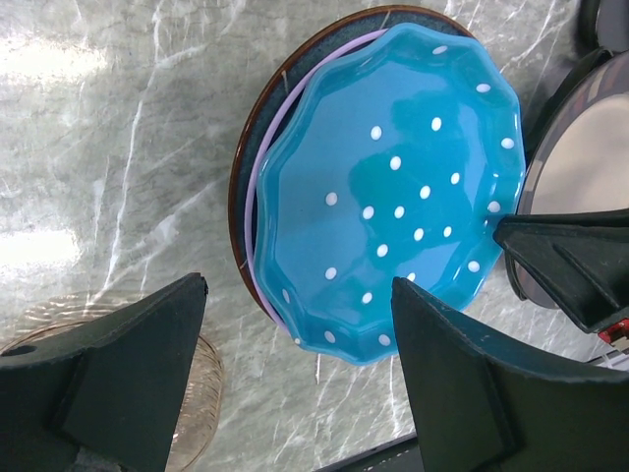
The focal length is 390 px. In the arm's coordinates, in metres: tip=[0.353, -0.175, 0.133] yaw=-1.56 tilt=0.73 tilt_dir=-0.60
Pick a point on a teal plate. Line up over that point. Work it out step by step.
Teal plate: pixel (391, 174)
Going straight down, the gripper lands at: (258, 248)
Error right in the image: about 0.087 m
Error up in the image: about 0.030 m
Image right, in the arm's axes = (cos(yaw), sin(yaw)) = (cos(-1.56), sin(-1.56)) = (0.011, -1.000)
Image up, in the arm's axes = (-sin(yaw), cos(yaw)) = (1.000, 0.011)
Move = error right * image right + error up * image up = 0.087 * (0.011, -1.000) + 0.030 * (1.000, 0.011) = (0.031, -0.087) m
New position = tip + move = (0.353, -0.175) + (0.031, -0.087) = (0.384, -0.262) m
Length of the move = sqrt(0.031^2 + (-0.087)^2) = 0.092 m
Lined up before moving (within 0.02 m)? 0.092 >= 0.02, so no
